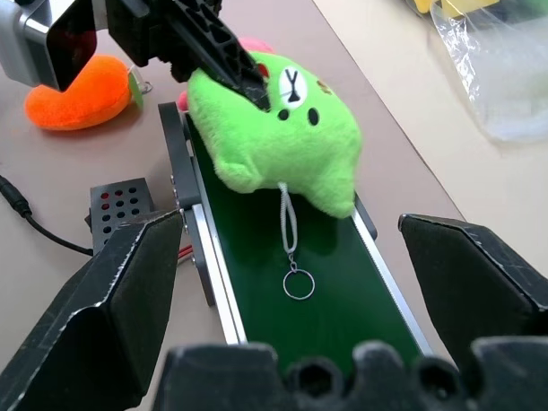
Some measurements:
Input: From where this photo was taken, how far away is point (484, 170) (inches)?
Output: 13.2 in
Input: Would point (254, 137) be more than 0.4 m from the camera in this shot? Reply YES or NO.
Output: NO
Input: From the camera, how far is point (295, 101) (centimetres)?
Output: 18.2 cm
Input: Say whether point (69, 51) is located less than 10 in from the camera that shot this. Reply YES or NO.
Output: YES
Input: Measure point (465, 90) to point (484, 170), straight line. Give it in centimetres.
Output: 11.6 cm
